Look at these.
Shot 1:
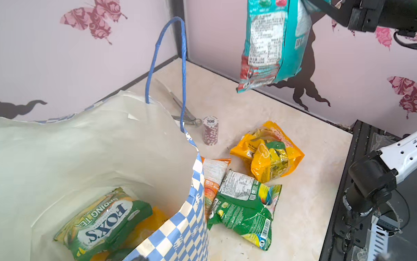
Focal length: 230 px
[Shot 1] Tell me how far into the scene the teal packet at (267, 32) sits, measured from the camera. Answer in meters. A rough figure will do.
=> 0.29
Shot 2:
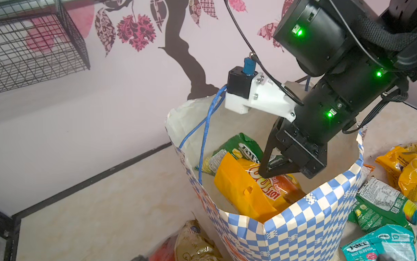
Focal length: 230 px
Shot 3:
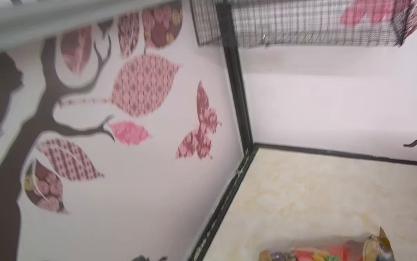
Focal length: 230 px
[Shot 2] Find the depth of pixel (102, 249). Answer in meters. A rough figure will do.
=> 0.56
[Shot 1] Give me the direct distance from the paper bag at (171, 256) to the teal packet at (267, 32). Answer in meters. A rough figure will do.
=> 0.26
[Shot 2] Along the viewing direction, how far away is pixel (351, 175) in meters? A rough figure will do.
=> 0.24
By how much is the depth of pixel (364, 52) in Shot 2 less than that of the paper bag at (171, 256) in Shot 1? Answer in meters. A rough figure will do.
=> 0.05
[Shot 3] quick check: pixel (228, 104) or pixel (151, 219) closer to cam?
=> pixel (151, 219)
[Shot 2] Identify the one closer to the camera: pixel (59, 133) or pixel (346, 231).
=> pixel (346, 231)
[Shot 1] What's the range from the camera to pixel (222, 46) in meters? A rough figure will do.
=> 0.90
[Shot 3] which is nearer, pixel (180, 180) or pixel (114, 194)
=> pixel (114, 194)
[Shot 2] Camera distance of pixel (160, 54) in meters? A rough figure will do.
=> 0.67
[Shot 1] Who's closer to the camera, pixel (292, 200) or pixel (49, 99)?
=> pixel (292, 200)
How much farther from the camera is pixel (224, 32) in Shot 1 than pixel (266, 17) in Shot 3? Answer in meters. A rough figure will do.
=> 0.32
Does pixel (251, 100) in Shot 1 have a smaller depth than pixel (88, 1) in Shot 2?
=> No
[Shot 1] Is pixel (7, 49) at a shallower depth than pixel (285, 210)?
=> No
